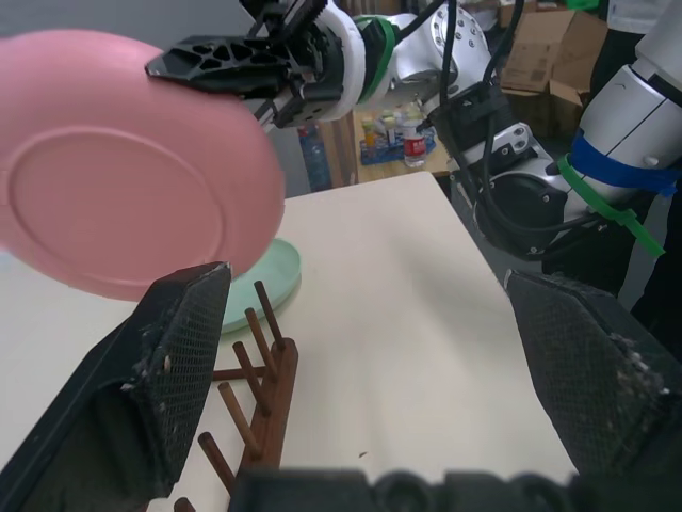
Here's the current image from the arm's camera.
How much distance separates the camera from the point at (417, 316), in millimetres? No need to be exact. 422 mm
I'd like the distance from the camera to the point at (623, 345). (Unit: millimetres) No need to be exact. 64 mm
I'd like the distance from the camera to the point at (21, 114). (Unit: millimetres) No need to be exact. 166 mm
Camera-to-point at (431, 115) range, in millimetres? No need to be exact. 330 mm
